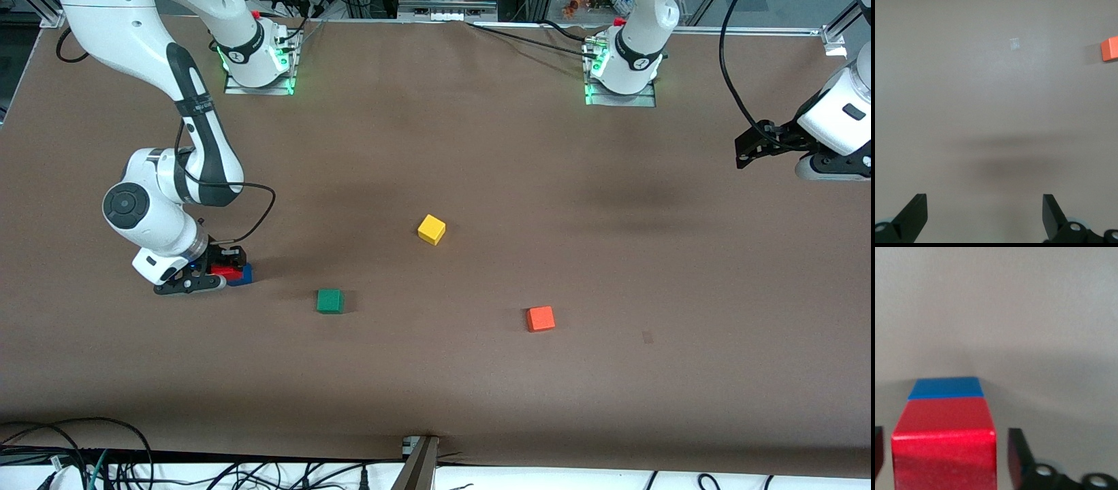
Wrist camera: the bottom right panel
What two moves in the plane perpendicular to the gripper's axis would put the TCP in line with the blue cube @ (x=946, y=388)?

left: 0.1 inches / up: 0.9 inches

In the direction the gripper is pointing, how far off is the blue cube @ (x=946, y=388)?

1.2 inches

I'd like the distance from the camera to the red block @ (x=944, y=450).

5.1 inches

